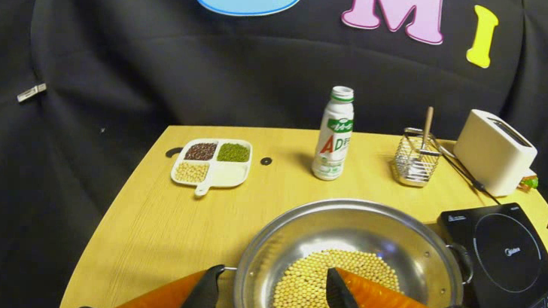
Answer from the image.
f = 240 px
The true width of the small divided dish is 16 cm.
Depth comparison of the small divided dish and the white-and-green bottle: the farther is the small divided dish.
